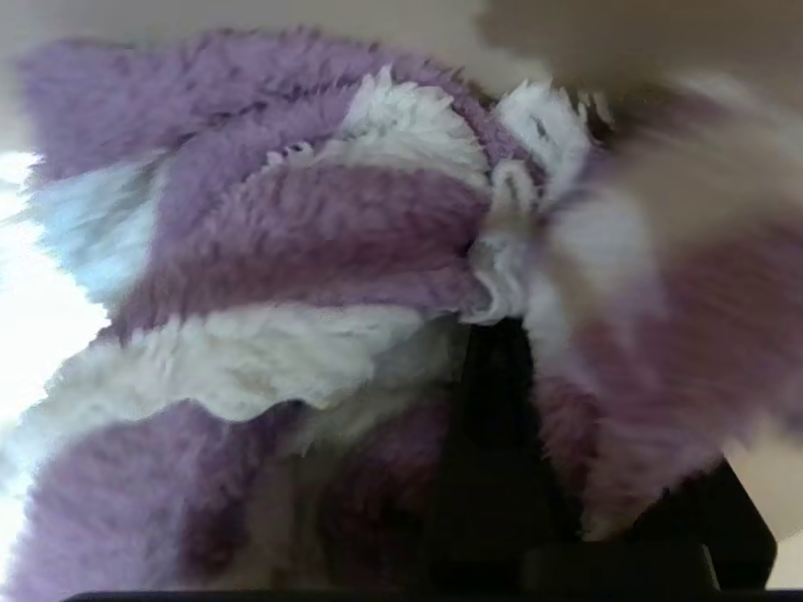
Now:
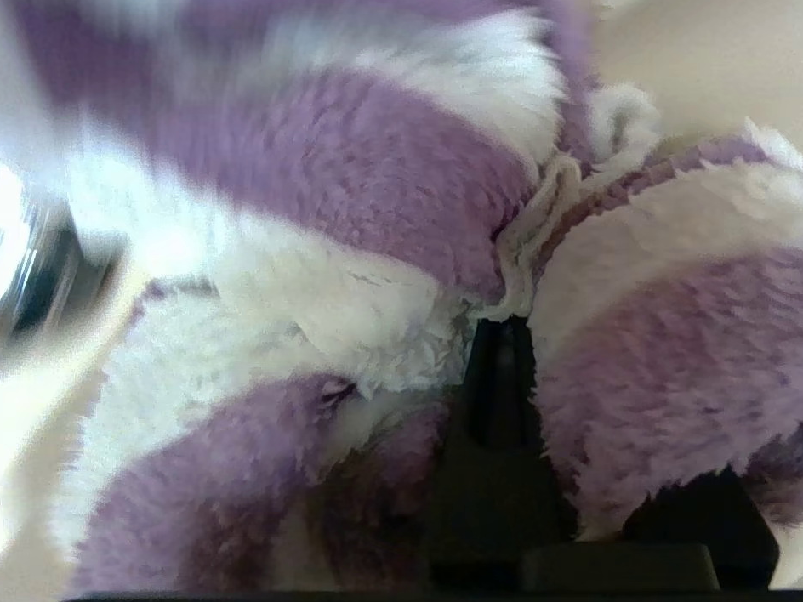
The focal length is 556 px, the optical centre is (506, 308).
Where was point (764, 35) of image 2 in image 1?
out of view
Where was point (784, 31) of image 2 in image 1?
out of view
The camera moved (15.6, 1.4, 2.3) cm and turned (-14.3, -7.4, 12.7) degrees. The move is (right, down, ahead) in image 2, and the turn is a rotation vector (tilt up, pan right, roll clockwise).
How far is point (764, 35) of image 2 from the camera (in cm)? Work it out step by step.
Match in image 1: out of view, so can't triangulate
Depth by eye ≈ 11.0 cm
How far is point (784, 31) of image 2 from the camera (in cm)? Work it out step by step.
Match in image 1: out of view, so can't triangulate
Depth by eye ≈ 10.9 cm
